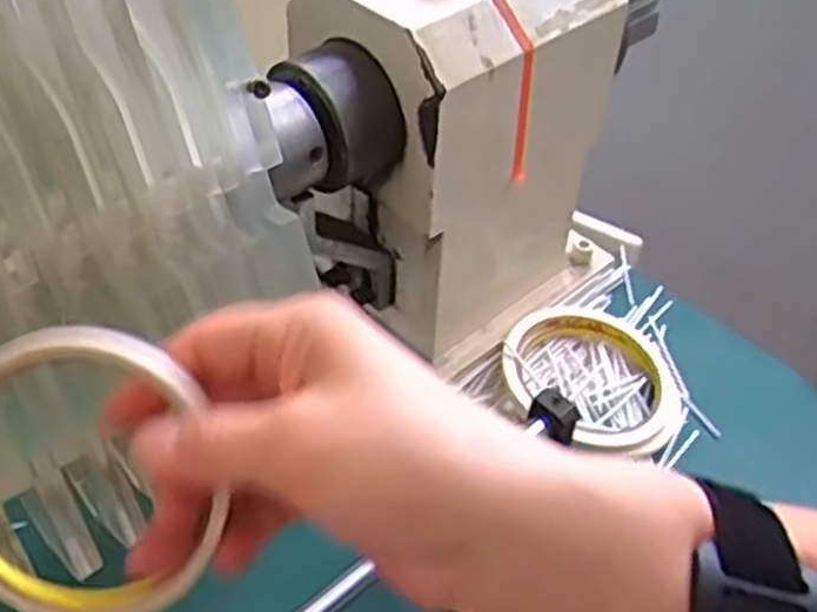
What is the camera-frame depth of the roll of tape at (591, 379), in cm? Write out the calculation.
Opposite edges: (504, 380), (676, 380)
Physical size parallel to the image plane ≈ 9.2 cm
Apparent size = 676 − 504 = 172 px
Focal length ≈ 930 px
Distance = focal length × physical size / apparent size = 930 × 9.2 / 172 = 49.7 cm
